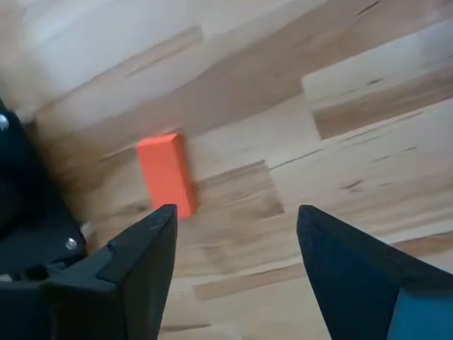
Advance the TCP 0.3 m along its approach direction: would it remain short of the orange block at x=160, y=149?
no
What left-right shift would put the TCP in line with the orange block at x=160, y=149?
It comes to 4.9 cm left.
